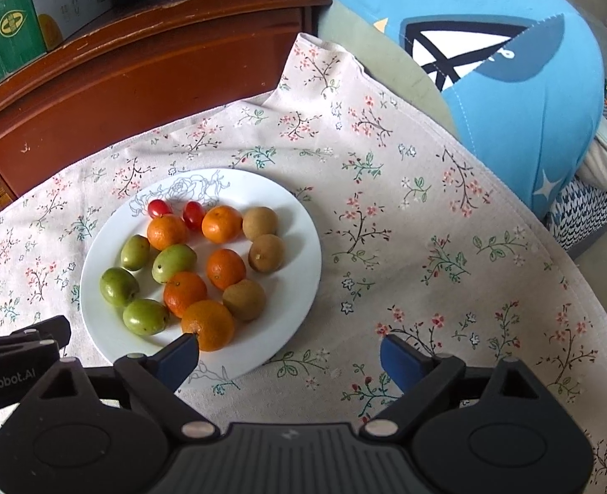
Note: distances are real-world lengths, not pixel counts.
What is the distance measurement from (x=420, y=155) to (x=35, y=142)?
1.410ft

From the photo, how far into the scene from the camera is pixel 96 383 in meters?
0.070

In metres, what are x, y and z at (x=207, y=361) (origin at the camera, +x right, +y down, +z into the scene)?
(-0.063, 0.075, 0.190)

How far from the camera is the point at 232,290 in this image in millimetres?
203

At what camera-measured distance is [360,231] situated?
269 millimetres

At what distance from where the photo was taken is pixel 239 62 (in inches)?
12.69

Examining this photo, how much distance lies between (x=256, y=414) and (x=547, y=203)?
256 millimetres

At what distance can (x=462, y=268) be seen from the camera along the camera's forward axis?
0.239 metres

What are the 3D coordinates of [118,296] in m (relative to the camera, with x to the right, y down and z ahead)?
(-0.138, 0.036, 0.202)

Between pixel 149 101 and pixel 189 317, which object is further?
pixel 149 101

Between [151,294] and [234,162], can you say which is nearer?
[151,294]

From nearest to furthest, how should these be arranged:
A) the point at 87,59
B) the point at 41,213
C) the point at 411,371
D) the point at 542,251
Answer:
the point at 411,371 < the point at 542,251 < the point at 87,59 < the point at 41,213

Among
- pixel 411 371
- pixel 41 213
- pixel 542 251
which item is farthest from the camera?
pixel 41 213

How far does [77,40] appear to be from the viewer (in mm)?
196

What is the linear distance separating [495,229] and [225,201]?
0.753ft

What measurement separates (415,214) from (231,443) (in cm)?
25.6

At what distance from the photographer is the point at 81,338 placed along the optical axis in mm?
205

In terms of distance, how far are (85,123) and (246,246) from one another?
265 mm

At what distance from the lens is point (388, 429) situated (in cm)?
5.5

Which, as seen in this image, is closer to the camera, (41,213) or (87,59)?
(87,59)

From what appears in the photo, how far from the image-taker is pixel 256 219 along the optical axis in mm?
238

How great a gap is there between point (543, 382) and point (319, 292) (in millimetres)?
206

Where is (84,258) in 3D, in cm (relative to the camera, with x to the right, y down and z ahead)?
(-21.3, 0.8, 25.0)
